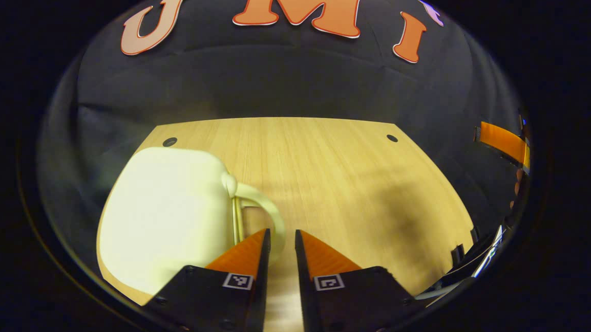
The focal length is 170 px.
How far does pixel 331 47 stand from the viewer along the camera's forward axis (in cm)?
35.7

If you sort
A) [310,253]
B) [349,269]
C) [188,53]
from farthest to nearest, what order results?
[188,53] → [310,253] → [349,269]

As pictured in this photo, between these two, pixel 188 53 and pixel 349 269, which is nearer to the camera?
pixel 349 269

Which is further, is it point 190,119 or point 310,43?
point 190,119

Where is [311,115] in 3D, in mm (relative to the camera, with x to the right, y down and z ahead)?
(63, -218, 593)

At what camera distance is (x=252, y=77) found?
42.2cm

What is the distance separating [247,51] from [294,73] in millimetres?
169

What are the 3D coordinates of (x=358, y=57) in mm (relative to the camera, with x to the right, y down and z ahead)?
(214, -399, 392)

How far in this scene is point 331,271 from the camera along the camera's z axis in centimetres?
6.9

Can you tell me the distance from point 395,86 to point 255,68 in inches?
21.80

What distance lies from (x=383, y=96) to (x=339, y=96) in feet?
0.69

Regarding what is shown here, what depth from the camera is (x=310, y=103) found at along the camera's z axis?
0.55 meters

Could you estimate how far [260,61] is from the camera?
0.38 meters

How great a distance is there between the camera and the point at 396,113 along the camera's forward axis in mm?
621

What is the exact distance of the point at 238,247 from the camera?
9.3 centimetres

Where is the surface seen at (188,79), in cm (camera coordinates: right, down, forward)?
(-33.5, -31.3, 36.7)

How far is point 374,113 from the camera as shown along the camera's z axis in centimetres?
62.5

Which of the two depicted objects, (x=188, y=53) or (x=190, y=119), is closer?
(x=188, y=53)

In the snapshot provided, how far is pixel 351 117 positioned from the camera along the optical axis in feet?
2.06

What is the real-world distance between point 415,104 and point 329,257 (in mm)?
804

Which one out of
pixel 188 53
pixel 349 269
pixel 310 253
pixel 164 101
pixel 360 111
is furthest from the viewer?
pixel 360 111

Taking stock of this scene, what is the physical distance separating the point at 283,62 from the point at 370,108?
1.339ft

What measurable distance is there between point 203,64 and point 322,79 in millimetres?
385
